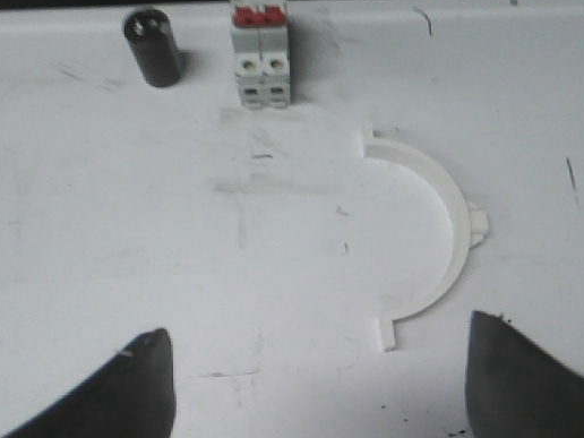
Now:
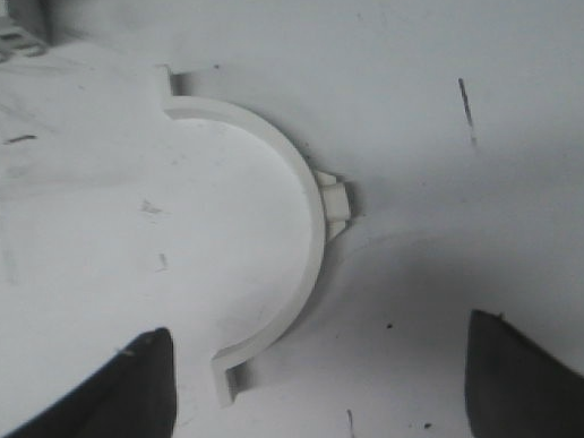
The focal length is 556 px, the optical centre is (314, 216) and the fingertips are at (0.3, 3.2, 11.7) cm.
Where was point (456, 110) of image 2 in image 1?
[564, 178]
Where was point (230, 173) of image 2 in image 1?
[399, 197]
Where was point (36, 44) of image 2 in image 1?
[284, 100]
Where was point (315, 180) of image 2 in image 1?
[464, 204]
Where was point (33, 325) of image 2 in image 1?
[250, 278]
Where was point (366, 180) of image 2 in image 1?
[497, 214]
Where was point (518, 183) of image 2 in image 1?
out of view
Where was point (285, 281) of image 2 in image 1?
[431, 274]
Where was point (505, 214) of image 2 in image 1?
out of view
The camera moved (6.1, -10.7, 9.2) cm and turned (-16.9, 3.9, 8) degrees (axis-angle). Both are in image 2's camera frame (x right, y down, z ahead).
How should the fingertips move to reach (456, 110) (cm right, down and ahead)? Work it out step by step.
Match in image 1: (564, 178)
Lens distortion: small
Corrected for the turn = (564, 178) rotated by (16.9, -3.9, -8) degrees = (517, -26)
Shift in y = -26 − 110 = -136 px
Pixels from centre = -26 − 216 = -242 px
Depth = (focal length × move down − pixels from centre × move ahead) / shift = (556 × (-10.7) − (-242) × 9.2) / (-136) = (-5949.2 − (-2226.4)) / (-136) = -3722.8 / (-136) = 27.4 cm
Right of the camera = (x − centre x) × depth / focal length = (456 − 314) × 27.4 / 556 = 7.0 cm
Down from the camera = (y − centre y) × depth / focal length = (110 − 216) × 27.4 / 556 = -5.2 cm
Offset = (right, down, depth) − fingertips = (7.0, -5.2, 27.4) − (0.3, 3.2, 11.7) = (6.7, -8.4, 15.7) cm
Between the fingers? no
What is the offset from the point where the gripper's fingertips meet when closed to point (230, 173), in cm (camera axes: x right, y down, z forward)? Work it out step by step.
Match in image 1: (399, 197)
Lens distortion: small
Corrected for the turn = (399, 197) rotated by (16.9, -3.9, -8) degrees = (349, 18)
Shift in y = 18 − 173 = -155 px
Pixels from centre = 18 − 216 = -198 px
Depth = (focal length × move down − pixels from centre × move ahead) / shift = (556 × (-10.7) − (-198) × 9.2) / (-155) = (-5949.2 − (-1821.6)) / (-155) = -4127.6 / (-155) = 26.6 cm
Right of the camera = (x − centre x) × depth / focal length = (230 − 314) × 26.6 / 556 = -4.0 cm
Down from the camera = (y − centre y) × depth / focal length = (173 − 216) × 26.6 / 556 = -2.1 cm
Offset = (right, down, depth) − fingertips = (-4.0, -2.1, 26.6) − (0.3, 3.2, 11.7) = (-4.3, -5.3, 14.9) cm
Between the fingers? no
